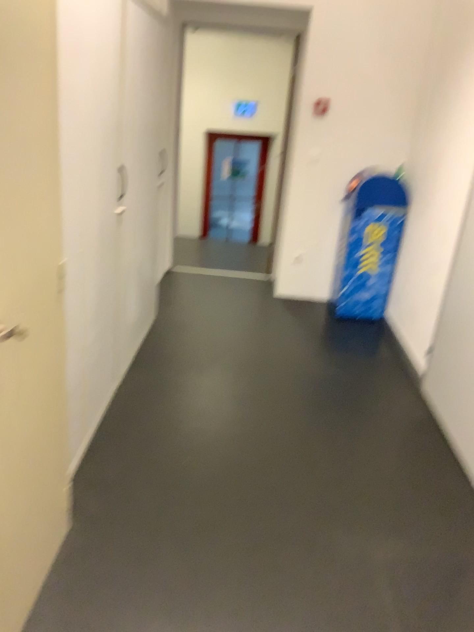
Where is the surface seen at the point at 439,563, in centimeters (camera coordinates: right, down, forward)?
(73, 92, 191)

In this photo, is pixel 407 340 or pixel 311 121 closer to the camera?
pixel 407 340

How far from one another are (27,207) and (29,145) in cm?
14

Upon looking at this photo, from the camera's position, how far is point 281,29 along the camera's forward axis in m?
4.09

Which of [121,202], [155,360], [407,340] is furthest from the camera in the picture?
[407,340]

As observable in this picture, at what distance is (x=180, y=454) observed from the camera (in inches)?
92.7

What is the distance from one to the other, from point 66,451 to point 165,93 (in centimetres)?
313

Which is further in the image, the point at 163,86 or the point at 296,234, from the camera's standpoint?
the point at 296,234

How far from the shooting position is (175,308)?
4020 mm

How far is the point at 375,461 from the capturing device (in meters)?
2.43

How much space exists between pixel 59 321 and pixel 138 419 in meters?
1.14

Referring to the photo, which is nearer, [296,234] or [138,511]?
[138,511]

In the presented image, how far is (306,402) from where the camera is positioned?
2881 millimetres

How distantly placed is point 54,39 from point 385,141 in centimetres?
317

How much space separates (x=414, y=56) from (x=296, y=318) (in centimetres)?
206

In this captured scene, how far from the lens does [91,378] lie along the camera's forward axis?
7.41 feet

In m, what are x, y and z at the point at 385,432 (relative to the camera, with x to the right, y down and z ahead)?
(0.75, 0.62, 2.67)

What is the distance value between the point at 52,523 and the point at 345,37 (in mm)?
3609

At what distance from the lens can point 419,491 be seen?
2266mm

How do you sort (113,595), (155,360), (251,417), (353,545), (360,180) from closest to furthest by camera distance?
(113,595)
(353,545)
(251,417)
(155,360)
(360,180)

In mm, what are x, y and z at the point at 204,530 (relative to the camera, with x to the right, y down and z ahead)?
(-114, 811, 1941)

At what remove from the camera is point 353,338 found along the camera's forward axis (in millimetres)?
3748

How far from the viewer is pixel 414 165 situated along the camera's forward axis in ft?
12.5
